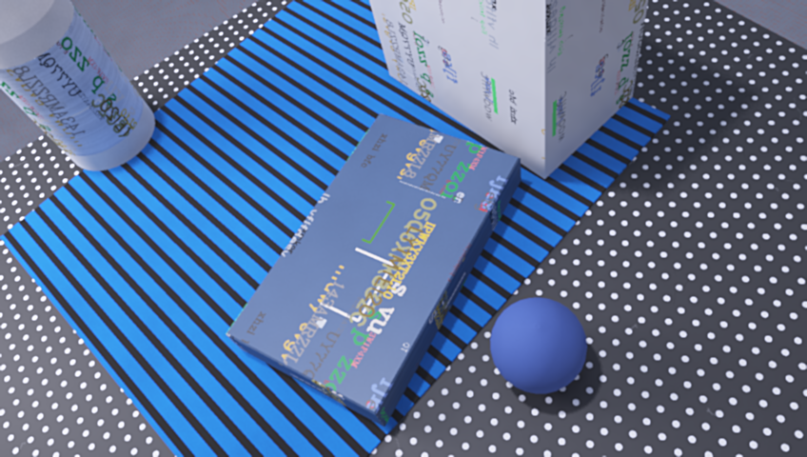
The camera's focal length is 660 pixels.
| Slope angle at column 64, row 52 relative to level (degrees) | 90° |
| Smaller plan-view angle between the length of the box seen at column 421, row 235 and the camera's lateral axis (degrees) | 60° |
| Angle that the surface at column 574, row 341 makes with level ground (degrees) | 48° |
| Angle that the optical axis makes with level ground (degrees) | 57° |
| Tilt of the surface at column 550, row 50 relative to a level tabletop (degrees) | 90° |
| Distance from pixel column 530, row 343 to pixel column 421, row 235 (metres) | 0.08 meters |
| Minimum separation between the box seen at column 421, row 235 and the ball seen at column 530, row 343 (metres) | 0.03 meters |
